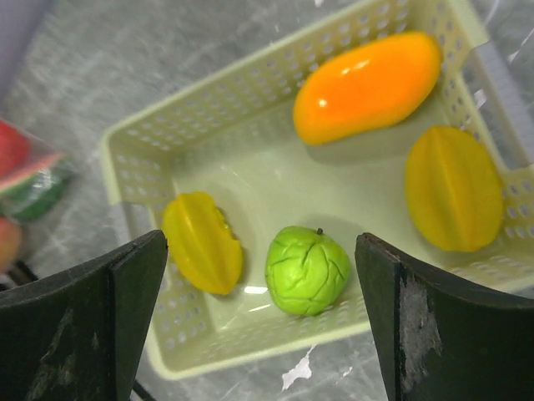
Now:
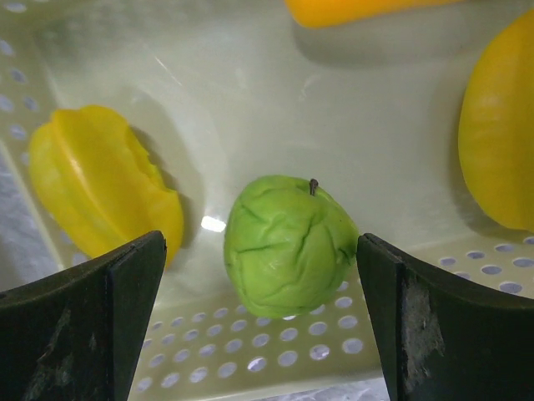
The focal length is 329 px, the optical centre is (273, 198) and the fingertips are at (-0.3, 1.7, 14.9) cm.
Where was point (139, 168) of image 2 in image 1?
[218, 225]
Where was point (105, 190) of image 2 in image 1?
[200, 233]
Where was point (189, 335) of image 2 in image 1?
[241, 341]
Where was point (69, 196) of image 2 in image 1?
[181, 239]
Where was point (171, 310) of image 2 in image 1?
[230, 332]
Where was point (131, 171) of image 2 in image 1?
[213, 225]
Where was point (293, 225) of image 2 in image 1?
[301, 246]
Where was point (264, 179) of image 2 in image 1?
[289, 227]
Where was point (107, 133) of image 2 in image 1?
[203, 205]
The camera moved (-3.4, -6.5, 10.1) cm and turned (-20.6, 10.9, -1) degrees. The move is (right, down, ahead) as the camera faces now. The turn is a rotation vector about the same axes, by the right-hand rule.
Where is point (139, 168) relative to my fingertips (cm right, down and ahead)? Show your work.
Match in image 1: (218, 225)
Lens distortion: small
Without the rotation = (218, 225) rotated by (20.6, -10.9, 1) degrees = (147, 100)
Parallax in y = 100 - 168 = -68 px
Pixels from centre = 100 - 198 = -98 px
Depth = (focal length * move down - pixels from centre * move ahead) / parallax = (329 * (-6.5) - (-98) * 10.1) / (-68) = (-2138.5 - (-989.8)) / (-68) = -1148.7 / (-68) = 16.9 cm
Right of the camera = (x - centre x) * depth / focal length = (139 - 273) * 16.9 / 329 = -6.9 cm
Down from the camera = (y - centre y) * depth / focal length = (168 - 198) * 16.9 / 329 = -1.5 cm
Offset = (right, down, depth) - fingertips = (-6.9, -1.5, 16.9) - (-0.3, 1.7, 14.9) = (-6.6, -3.2, 2.0) cm
Is that point where the fingertips would close? no
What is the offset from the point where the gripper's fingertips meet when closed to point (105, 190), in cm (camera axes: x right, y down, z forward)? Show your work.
Match in image 1: (200, 233)
Lens distortion: small
Without the rotation = (200, 233) rotated by (20.6, -10.9, 1) degrees = (127, 109)
Parallax in y = 109 - 190 = -81 px
Pixels from centre = 109 - 198 = -89 px
Depth = (focal length * move down - pixels from centre * move ahead) / parallax = (329 * (-6.5) - (-89) * 10.1) / (-81) = (-2138.5 - (-898.9)) / (-81) = -1239.6 / (-81) = 15.3 cm
Right of the camera = (x - centre x) * depth / focal length = (105 - 273) * 15.3 / 329 = -7.8 cm
Down from the camera = (y - centre y) * depth / focal length = (190 - 198) * 15.3 / 329 = -0.4 cm
Offset = (right, down, depth) - fingertips = (-7.8, -0.4, 15.3) - (-0.3, 1.7, 14.9) = (-7.5, -2.1, 0.4) cm
Is that point where the fingertips would close? no
